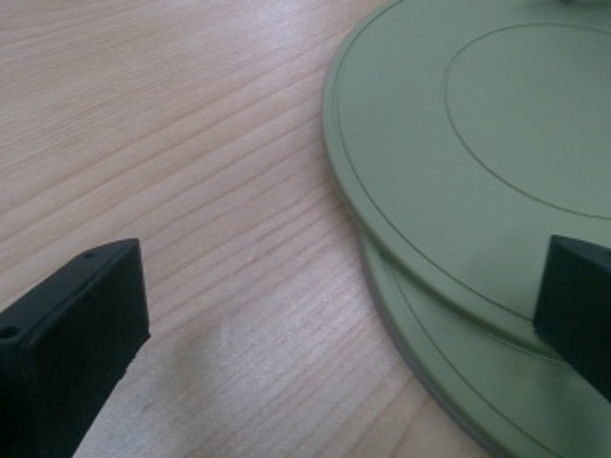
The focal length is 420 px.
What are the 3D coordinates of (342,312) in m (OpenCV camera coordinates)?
(0.011, 0.024, 0.118)

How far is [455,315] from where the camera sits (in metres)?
0.108

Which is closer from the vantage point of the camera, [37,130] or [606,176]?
[606,176]

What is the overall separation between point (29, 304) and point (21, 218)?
0.088 m

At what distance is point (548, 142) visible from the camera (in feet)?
0.439

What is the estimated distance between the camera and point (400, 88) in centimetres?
13.9

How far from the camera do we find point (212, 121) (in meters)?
0.154

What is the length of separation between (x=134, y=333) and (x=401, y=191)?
0.082 metres

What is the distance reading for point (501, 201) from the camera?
12.2 centimetres

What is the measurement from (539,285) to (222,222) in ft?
0.294

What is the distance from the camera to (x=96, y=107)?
158 millimetres

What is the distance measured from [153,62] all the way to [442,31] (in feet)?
0.383

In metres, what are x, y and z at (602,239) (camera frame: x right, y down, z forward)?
(0.072, 0.003, 0.102)

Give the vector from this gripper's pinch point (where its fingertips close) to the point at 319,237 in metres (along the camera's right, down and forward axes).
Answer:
(-0.003, -0.005, 0.016)

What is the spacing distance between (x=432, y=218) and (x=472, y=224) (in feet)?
0.037

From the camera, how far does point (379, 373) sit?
0.110m

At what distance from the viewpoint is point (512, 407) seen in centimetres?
9.7

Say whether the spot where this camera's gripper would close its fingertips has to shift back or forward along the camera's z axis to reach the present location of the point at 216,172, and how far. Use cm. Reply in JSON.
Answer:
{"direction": "forward", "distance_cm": 2.9}

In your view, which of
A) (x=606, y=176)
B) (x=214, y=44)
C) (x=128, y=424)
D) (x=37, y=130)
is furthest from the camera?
(x=214, y=44)

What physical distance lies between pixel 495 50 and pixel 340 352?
4.94 inches

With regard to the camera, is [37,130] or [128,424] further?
[37,130]

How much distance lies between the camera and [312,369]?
110mm

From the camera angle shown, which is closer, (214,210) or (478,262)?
(478,262)

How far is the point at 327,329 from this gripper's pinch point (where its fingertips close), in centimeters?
2.1

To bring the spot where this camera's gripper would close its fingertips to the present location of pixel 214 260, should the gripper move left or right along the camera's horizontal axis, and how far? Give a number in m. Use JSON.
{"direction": "left", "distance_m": 0.035}

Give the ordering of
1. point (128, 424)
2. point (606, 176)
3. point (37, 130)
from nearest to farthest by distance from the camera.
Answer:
point (128, 424) < point (606, 176) < point (37, 130)

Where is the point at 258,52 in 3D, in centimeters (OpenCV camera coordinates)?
(-2.0, -7.4, 17.2)
